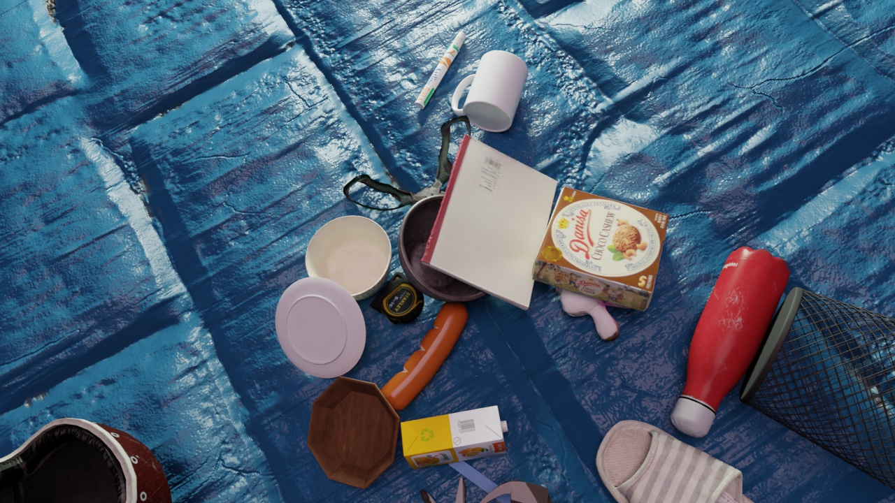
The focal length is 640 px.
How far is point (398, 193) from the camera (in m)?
0.914
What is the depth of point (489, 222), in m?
0.835
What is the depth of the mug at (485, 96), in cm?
94.6
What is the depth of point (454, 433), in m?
0.744
